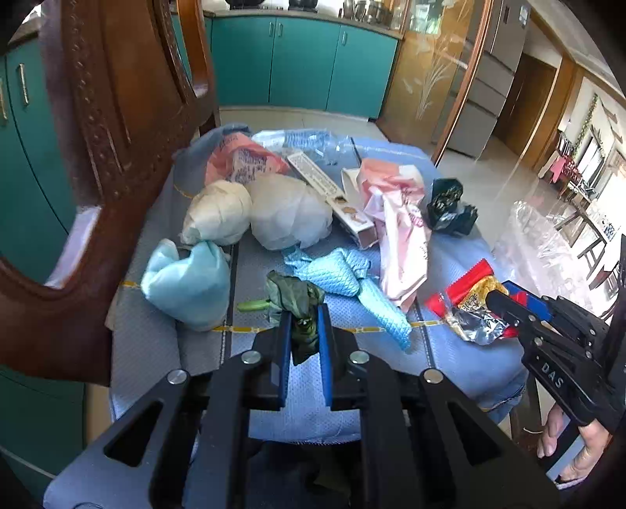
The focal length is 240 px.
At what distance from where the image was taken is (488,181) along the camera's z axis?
149.2 cm

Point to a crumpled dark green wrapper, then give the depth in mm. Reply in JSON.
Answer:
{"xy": [297, 302], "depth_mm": 111}

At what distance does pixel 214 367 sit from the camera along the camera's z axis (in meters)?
0.152

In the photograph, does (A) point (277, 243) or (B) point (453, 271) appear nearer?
(A) point (277, 243)

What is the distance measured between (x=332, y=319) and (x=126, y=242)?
0.546 feet

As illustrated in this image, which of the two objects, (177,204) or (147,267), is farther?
(177,204)

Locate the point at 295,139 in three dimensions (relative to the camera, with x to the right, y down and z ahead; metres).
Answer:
(-0.011, -0.161, 0.319)

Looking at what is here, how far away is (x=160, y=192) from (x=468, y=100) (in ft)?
6.939

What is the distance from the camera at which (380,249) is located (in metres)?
0.224

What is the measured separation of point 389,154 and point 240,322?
36.6 centimetres

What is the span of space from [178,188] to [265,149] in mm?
111

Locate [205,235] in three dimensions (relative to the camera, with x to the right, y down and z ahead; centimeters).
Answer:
(-7.1, -1.2, 16.5)

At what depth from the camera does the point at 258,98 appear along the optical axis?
1.457 m

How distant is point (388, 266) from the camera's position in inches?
7.44

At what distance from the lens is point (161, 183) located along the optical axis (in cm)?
18.1

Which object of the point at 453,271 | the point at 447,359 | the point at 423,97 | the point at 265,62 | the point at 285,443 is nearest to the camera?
the point at 285,443

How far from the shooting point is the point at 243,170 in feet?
0.760

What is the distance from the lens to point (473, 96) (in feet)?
4.048
